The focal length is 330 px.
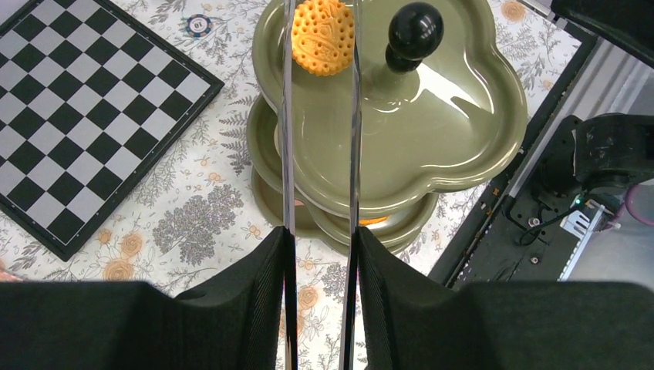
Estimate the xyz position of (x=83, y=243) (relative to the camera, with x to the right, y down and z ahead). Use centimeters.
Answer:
(-32.0, 7.2, 42.8)

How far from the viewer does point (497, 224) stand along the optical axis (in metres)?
0.477

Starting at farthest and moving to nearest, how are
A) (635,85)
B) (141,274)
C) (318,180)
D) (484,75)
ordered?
(635,85)
(141,274)
(484,75)
(318,180)

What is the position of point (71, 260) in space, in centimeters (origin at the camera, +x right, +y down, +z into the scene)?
(-34.5, 9.7, 43.9)

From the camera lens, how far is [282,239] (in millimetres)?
126

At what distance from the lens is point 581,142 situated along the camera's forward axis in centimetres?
39.3

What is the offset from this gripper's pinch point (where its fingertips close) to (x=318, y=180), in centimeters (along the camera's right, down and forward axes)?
(-0.5, -2.4, 7.4)

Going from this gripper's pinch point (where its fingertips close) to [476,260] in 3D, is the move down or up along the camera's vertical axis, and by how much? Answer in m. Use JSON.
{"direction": "down", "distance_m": 0.082}

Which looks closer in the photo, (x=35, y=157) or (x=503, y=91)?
(x=503, y=91)

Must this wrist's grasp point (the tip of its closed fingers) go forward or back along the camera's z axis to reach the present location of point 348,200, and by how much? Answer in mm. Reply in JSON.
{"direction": "forward", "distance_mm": 71}

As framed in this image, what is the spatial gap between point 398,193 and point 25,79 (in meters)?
0.560

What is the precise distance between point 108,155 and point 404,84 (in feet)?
1.363

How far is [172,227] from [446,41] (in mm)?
403

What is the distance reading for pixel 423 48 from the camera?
0.177 m

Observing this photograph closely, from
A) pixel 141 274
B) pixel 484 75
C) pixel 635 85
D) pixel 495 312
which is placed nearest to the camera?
pixel 495 312

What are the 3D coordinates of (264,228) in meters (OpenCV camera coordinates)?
(-0.090, 0.056, 0.461)

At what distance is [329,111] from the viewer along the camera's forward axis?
23.7cm

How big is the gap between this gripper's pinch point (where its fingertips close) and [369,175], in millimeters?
90

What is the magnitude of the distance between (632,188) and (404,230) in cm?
41.3

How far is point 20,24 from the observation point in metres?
0.484

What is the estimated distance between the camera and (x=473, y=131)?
0.793ft

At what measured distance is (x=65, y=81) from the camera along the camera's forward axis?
469 mm

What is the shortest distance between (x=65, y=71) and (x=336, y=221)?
1.509 feet

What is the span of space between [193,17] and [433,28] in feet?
1.579

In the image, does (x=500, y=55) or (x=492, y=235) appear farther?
(x=492, y=235)

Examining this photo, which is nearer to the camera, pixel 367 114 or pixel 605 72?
pixel 367 114

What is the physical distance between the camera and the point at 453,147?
0.237 m
